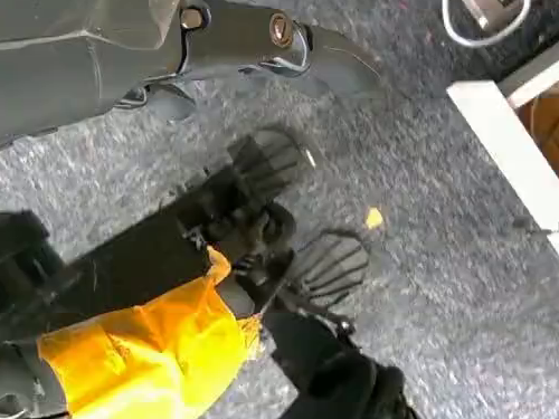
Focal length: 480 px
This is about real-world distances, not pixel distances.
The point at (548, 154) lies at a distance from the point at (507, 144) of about 9.3 cm.
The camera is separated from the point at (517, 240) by 73.1 cm.
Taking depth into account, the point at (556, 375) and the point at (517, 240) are 24.4 cm apart.
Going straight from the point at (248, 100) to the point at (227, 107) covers 3.4 cm.
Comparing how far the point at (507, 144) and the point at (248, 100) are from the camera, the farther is the point at (248, 100).
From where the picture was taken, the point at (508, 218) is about 72.4 cm away.
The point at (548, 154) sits 66.4 cm from the camera.
